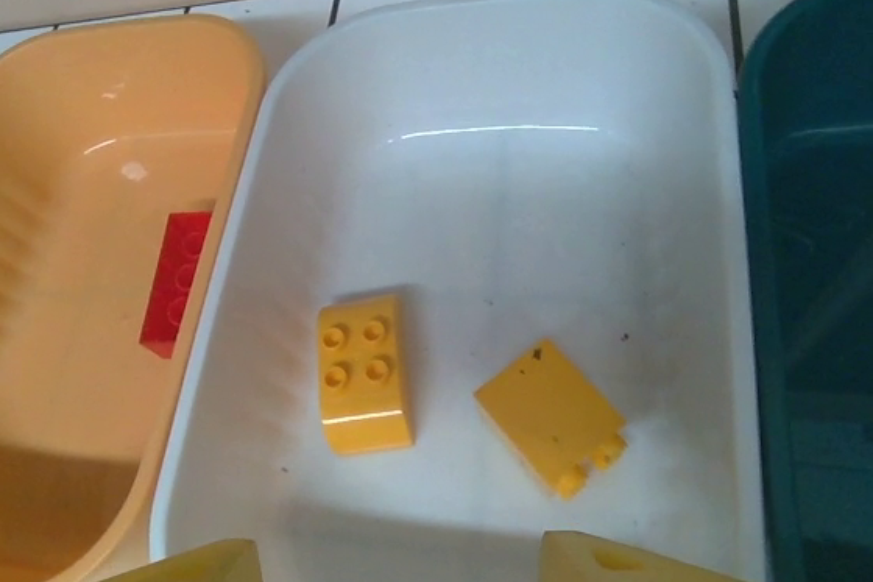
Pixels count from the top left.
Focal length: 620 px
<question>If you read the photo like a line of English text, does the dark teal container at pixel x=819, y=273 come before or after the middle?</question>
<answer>after</answer>
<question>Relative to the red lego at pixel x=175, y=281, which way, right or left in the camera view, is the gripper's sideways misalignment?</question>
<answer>right</answer>
